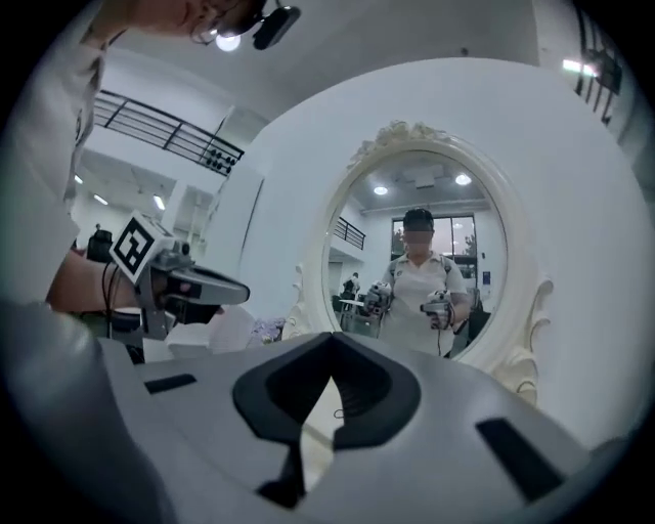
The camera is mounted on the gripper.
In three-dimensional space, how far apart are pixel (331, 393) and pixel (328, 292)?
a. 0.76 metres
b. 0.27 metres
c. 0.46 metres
b.
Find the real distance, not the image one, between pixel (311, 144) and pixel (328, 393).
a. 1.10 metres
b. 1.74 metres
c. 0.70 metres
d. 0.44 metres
a.
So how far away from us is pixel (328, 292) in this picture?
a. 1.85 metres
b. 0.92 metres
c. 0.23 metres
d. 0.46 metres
d.
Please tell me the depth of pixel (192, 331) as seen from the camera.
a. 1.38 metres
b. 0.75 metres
b.
